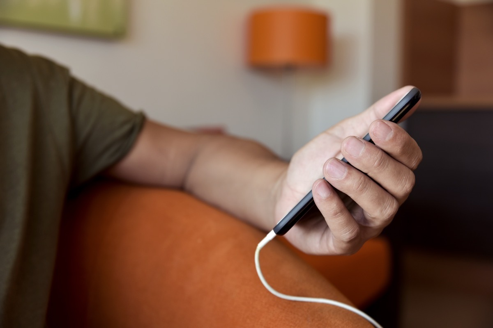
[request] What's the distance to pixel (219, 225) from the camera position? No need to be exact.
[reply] 23 in
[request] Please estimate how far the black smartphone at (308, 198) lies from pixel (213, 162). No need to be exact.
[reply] 7 in
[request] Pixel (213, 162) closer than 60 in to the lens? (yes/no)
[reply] yes
